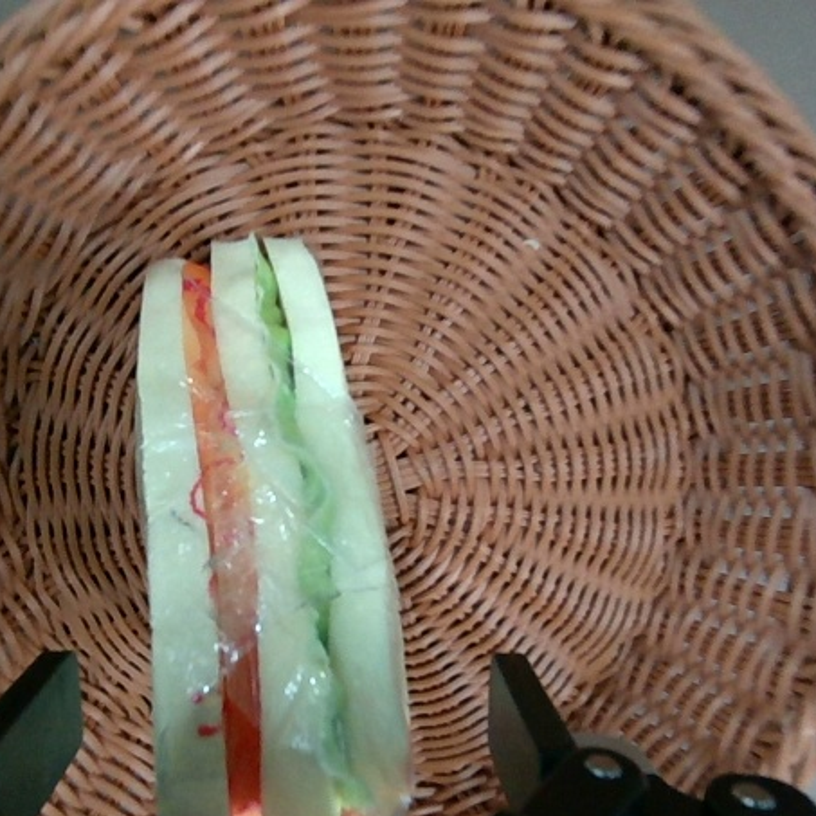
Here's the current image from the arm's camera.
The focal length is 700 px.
the sandwich at [267, 597] lateral offset from jaws ... Left: 0.2 centimetres.
the round reddish-brown woven wicker basket at [624, 453] lateral offset from jaws ... Right: 10.0 centimetres.
forward fingertip travel left to the round reddish-brown woven wicker basket at [624, 453] ... 6.0 centimetres.
hand-cam up/down offset from the gripper's centerline to the sandwich at [267, 597] ... Up: 2.7 centimetres.
